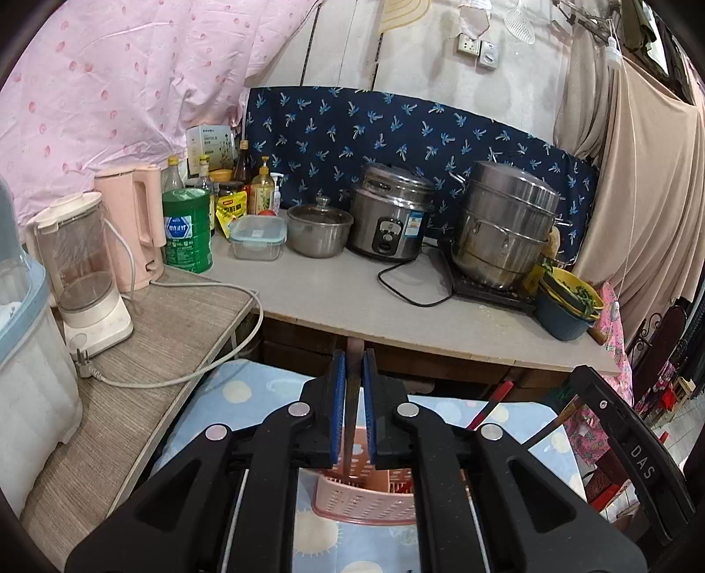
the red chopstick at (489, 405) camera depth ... 21.2 centimetres.
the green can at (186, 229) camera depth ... 48.7 centimetres.
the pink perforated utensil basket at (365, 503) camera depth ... 18.8 centimetres.
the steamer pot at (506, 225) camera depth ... 58.1 centimetres.
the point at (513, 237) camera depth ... 57.9 centimetres.
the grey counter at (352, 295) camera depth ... 60.9 centimetres.
